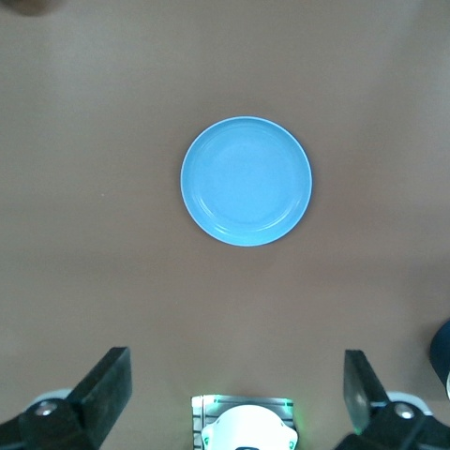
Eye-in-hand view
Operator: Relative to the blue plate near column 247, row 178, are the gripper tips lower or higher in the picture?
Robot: lower
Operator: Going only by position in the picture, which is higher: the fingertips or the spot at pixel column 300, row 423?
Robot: the fingertips
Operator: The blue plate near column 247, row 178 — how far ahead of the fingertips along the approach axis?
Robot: roughly 41.6 centimetres
